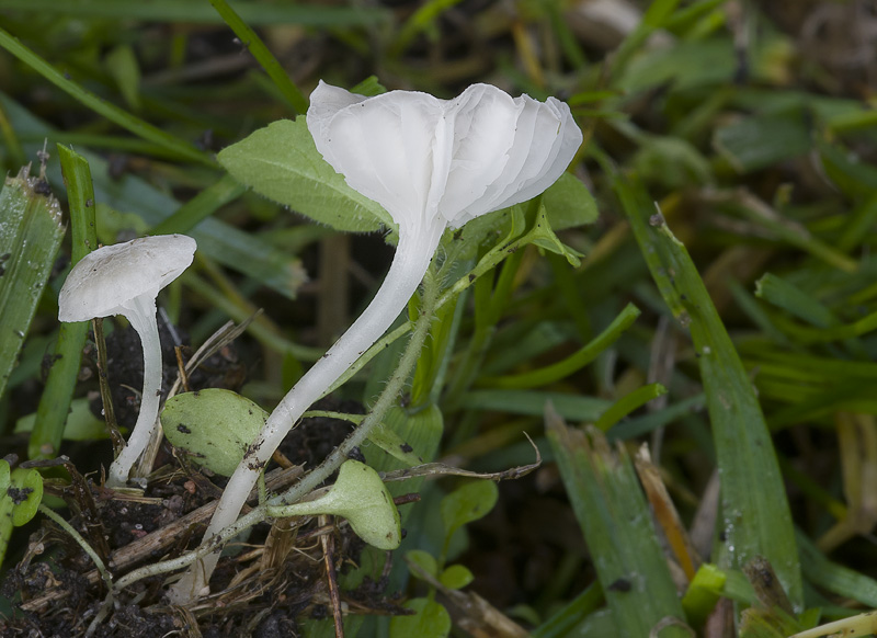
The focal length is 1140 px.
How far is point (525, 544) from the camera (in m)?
0.106
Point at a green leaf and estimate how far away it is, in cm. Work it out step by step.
Position in the image: (726, 406)
Opposite edges: (637, 182), (795, 606)
Span in pixels = sqrt((795 - 637)^2 + (606 - 182)^2) = 452 px
Actual span ≈ 3.6 cm
Depth = focal length * actual span / span in pixels = 1140 * 3.6 / 452 = 9.1 cm
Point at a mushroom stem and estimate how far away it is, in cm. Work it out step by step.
Position in the image: (312, 387)
Opposite edges: (168, 594), (437, 223)
Span in pixels = sqrt((437 - 168)^2 + (594 - 223)^2) = 458 px
Actual span ≈ 2.9 cm
Depth = focal length * actual span / span in pixels = 1140 * 2.9 / 458 = 7.2 cm
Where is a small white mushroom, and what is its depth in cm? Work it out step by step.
Position in the image: (423, 204)
Opposite edges: (169, 594), (489, 86)
Span in pixels = sqrt((489 - 169)^2 + (594 - 86)^2) = 600 px
Actual span ≈ 3.6 cm
Depth = focal length * actual span / span in pixels = 1140 * 3.6 / 600 = 6.8 cm
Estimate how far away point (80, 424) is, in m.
0.087
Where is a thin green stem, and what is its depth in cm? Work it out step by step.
Position in the image: (327, 463)
Opposite edges: (116, 588), (436, 305)
Span in pixels = sqrt((436 - 116)^2 + (588 - 305)^2) = 427 px
Actual span ≈ 2.8 cm
Depth = focal length * actual span / span in pixels = 1140 * 2.8 / 427 = 7.5 cm
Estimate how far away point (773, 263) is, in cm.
12.1
